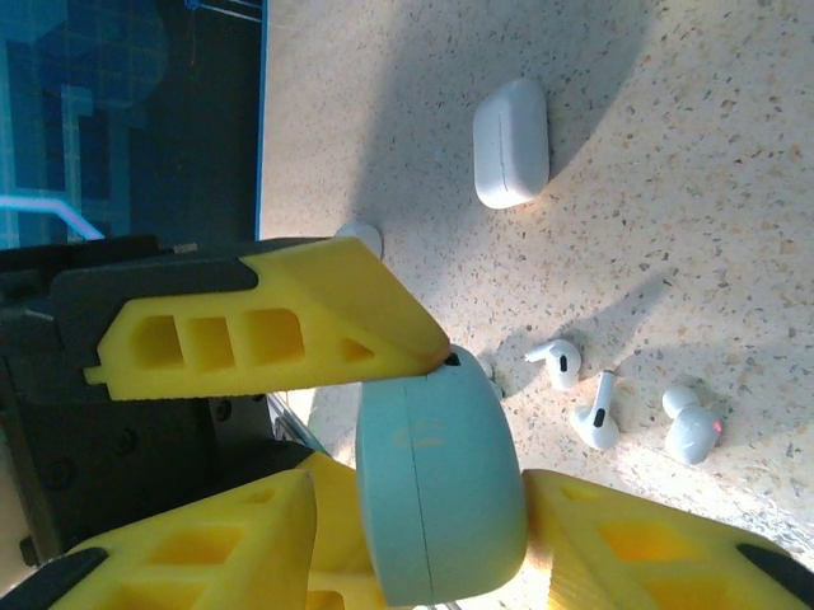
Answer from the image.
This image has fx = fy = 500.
please estimate depth for the earbuds
(in centimetres)
20.4 cm.
How much is the distance from the earbuds seen at 598,413 to the pale teal case seen at 439,489, in centimetres?
14.9 cm.
The white case seen at 511,142, length end to end, in centimetres?
5.8 cm.
